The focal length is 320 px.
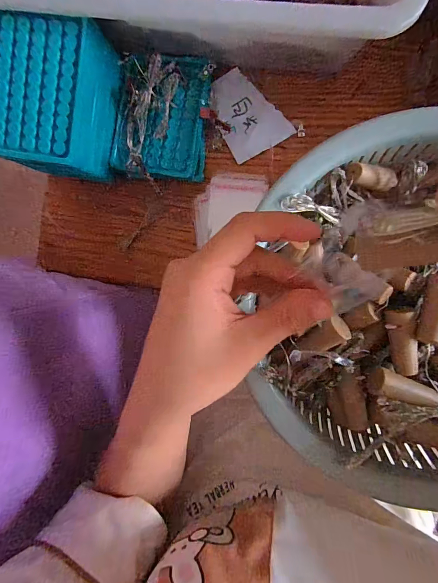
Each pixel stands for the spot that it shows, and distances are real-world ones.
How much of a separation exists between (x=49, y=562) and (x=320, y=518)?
0.19m

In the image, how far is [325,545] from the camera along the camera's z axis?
23.7cm

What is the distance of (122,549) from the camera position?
0.731 ft

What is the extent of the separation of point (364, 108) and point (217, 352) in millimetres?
346

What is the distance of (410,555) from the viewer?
24.3 cm

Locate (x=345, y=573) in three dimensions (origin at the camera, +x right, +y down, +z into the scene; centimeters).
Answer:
(8.1, 17.9, 22.2)

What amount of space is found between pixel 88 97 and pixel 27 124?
61 mm

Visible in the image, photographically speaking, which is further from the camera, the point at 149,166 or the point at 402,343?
the point at 149,166

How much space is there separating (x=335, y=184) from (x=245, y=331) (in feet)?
0.55

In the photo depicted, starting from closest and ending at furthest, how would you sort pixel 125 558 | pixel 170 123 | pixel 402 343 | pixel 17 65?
pixel 125 558, pixel 402 343, pixel 17 65, pixel 170 123

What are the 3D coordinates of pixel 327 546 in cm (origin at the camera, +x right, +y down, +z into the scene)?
(7.4, 17.4, 23.7)

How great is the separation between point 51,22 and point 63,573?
0.42 metres

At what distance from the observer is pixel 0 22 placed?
26.5 centimetres

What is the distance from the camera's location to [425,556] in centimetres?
24.4

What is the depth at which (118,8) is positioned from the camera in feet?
0.86

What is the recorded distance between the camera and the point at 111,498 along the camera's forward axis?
0.25 m

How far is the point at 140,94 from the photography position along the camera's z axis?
32.2cm

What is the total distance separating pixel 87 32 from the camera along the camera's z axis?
0.27 metres

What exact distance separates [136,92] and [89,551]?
15.35 inches

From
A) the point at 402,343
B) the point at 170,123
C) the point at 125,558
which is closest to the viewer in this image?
the point at 125,558

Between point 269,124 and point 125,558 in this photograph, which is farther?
point 269,124

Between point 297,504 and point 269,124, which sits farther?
point 269,124

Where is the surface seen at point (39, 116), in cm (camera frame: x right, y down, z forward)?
(-16.5, -16.2, 28.2)
